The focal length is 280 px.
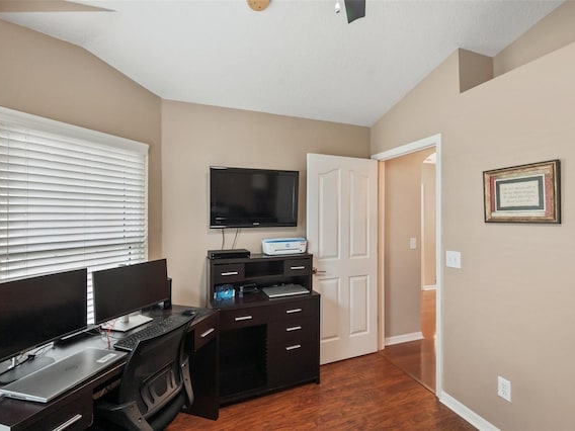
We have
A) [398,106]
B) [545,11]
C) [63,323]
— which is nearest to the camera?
[63,323]

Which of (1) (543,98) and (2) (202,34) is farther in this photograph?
(2) (202,34)

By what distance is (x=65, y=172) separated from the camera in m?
1.81

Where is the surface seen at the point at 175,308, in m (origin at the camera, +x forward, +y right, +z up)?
(2.22, -0.86, -0.71)

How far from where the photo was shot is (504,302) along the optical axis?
179 centimetres

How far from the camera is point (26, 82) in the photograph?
1580mm

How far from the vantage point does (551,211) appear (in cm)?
153

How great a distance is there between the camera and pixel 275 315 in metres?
2.37

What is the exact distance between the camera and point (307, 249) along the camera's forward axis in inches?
110

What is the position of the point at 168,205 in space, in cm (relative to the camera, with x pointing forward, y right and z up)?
(252, -103, 8)

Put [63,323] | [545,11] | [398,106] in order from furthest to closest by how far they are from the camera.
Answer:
[398,106] → [545,11] → [63,323]

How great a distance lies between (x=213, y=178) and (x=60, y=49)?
48.3 inches

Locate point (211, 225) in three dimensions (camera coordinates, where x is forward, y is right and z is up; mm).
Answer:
(2525, -668, -85)

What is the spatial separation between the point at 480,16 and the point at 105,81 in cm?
260

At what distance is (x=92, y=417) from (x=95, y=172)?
1463 millimetres

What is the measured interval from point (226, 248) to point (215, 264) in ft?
1.20

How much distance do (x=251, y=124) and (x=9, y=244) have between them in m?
1.94

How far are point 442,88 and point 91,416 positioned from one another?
2990mm

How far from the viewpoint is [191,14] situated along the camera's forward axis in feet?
5.67

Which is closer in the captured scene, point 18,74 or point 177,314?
point 18,74

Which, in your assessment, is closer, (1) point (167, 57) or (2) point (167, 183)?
(1) point (167, 57)

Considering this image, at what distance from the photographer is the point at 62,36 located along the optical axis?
1.73 metres

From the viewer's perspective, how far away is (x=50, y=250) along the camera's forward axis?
1720 millimetres
